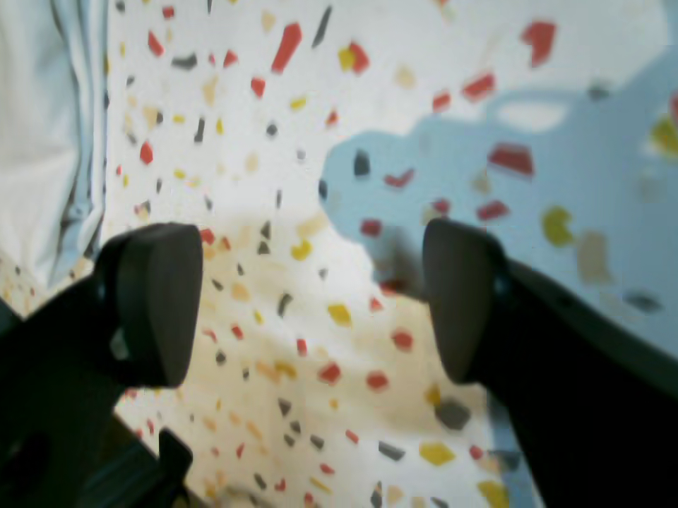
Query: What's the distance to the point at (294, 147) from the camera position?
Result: 15.3 centimetres from the camera.
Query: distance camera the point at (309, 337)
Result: 17.0 centimetres, roughly.
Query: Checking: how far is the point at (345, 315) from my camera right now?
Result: 15.9 centimetres or so.
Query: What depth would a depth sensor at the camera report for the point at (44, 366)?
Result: 5.8 centimetres, roughly.
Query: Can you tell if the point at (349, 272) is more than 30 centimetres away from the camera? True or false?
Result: False
